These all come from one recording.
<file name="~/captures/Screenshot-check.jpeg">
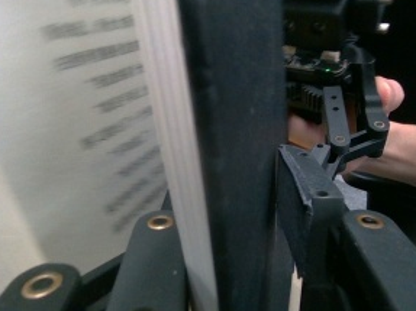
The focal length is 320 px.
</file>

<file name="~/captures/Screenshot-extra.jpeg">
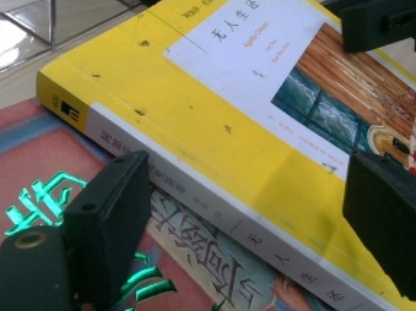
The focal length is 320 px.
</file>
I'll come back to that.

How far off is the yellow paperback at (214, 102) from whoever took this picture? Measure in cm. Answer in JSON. {"value_cm": 10.7}
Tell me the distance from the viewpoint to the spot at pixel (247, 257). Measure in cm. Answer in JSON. {"value_cm": 10.9}
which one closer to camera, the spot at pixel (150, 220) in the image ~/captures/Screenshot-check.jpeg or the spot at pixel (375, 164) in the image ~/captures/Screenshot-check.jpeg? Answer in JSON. {"value": "spot at pixel (150, 220) in the image ~/captures/Screenshot-check.jpeg"}
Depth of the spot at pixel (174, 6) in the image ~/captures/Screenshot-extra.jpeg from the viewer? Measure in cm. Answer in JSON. {"value_cm": 13.6}
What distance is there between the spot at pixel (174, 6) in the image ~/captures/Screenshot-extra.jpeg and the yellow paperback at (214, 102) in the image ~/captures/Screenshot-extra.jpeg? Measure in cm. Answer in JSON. {"value_cm": 5.8}
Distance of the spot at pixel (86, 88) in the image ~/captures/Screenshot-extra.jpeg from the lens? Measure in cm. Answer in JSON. {"value_cm": 9.3}
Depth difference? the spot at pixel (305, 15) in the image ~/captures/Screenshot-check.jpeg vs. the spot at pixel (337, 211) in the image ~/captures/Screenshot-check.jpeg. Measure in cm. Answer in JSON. {"value_cm": 10.9}
